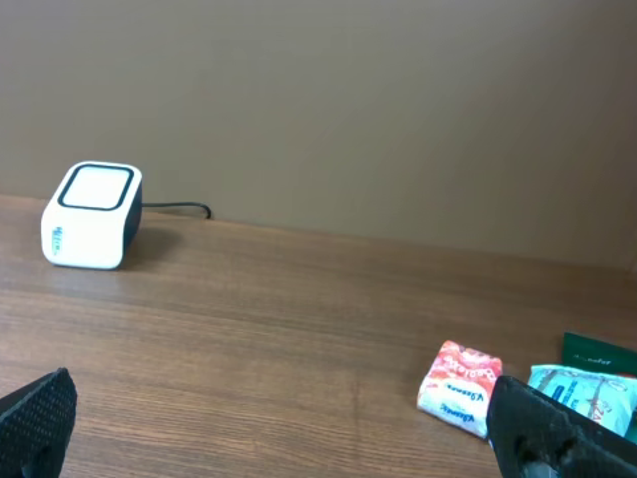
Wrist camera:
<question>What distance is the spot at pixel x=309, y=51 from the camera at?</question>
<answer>53.9 centimetres</answer>
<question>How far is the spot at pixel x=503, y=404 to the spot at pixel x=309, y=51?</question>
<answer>52.4 centimetres</answer>
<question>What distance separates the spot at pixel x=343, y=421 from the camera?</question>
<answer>33.8 centimetres</answer>
